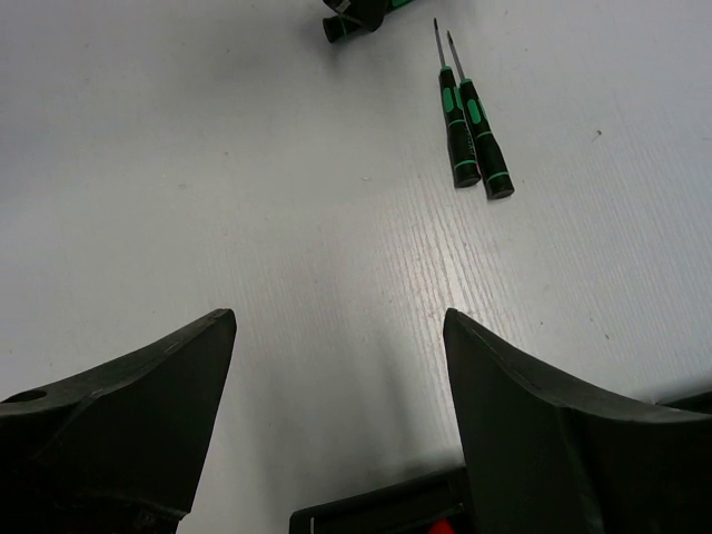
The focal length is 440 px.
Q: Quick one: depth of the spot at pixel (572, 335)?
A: 305 millimetres.
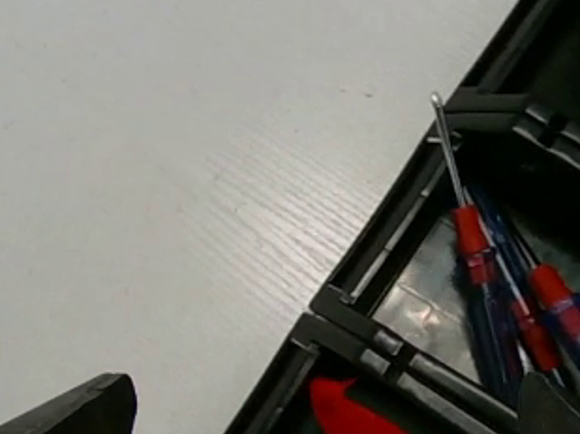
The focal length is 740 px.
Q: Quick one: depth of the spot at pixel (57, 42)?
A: 459 millimetres.
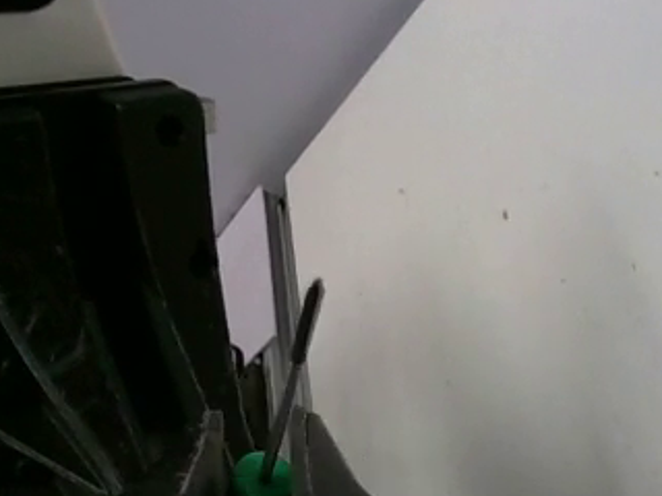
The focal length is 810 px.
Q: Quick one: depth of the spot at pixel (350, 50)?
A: 730 millimetres.
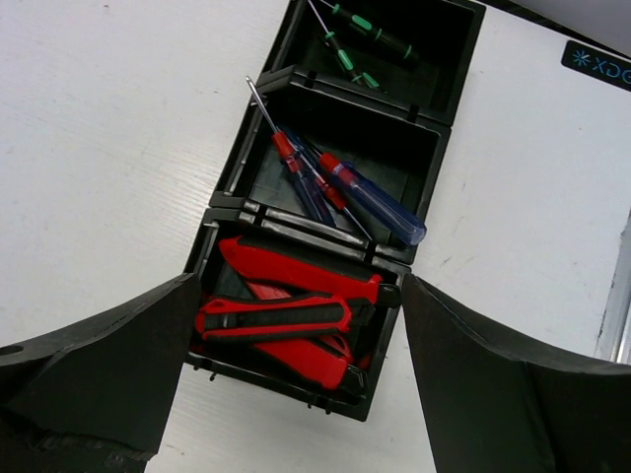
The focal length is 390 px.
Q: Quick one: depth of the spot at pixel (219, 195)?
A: 334 millimetres.
